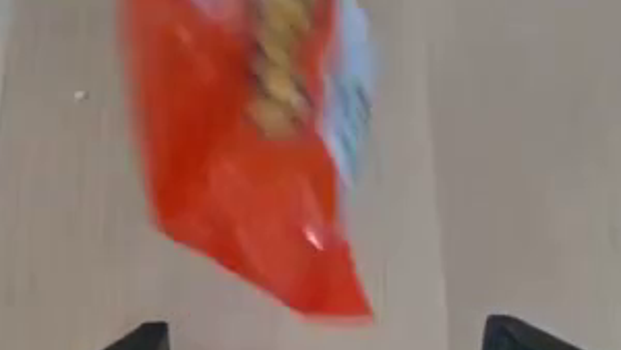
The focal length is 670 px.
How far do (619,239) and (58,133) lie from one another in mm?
179

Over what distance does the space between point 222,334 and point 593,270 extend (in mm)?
114

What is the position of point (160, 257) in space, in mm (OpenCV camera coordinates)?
(-46, 25, 201)

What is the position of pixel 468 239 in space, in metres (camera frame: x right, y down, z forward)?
(0.048, 0.020, 0.211)

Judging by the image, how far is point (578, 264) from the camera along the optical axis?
0.21 metres

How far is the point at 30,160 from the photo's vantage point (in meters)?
0.21

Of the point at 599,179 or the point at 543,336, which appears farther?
the point at 599,179

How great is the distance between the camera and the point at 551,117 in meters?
0.23

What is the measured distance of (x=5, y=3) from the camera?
0.23 meters

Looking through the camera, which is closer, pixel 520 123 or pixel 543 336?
pixel 543 336

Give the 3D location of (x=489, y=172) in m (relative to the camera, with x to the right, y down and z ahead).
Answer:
(0.056, 0.000, 0.220)

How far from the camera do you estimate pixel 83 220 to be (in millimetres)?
204

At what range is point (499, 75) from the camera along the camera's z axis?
0.765 ft

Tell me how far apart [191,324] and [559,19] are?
0.16 metres

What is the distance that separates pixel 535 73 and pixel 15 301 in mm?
181

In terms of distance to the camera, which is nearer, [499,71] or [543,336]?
[543,336]

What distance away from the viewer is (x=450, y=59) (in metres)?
0.23

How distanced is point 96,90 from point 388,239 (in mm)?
105

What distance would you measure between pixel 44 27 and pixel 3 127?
38 mm

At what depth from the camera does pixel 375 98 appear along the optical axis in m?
0.23

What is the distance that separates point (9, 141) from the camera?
21.1cm
